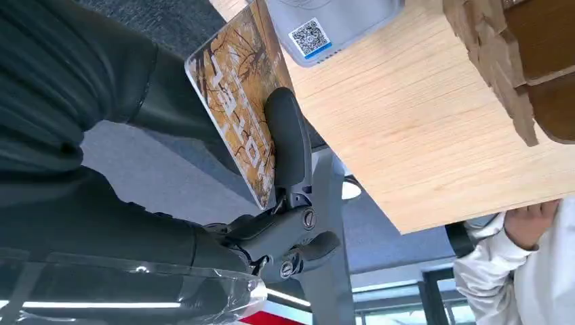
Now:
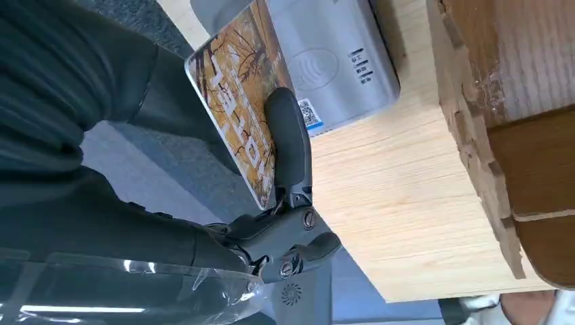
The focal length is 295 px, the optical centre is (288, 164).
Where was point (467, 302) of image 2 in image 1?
[474, 233]
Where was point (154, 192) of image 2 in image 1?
[160, 170]
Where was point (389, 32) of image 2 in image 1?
out of view
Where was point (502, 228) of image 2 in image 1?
[515, 97]
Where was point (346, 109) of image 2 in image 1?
[353, 24]
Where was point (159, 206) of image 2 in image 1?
[167, 182]
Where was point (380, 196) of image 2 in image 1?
[389, 122]
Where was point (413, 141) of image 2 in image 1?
[419, 58]
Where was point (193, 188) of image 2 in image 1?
[198, 161]
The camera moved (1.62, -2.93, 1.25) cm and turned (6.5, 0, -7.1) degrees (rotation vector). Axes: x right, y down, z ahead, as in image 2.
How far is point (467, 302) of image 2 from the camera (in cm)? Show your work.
In image 1: (474, 233)
Lens distortion: small
Corrected for the turn = (474, 233) rotated by (-6.5, 0, 7.1) degrees = (469, 293)
Disparity in y = 293 - 302 = -9 px, too small to triangulate
Depth: about 74.3 cm
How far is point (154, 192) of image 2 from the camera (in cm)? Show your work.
In image 1: (160, 170)
Lens distortion: small
Corrected for the turn = (160, 170) rotated by (-6.5, 0, 7.1) degrees = (157, 188)
Disparity in y = 188 - 192 = -4 px, too small to triangulate
Depth: about 172.2 cm
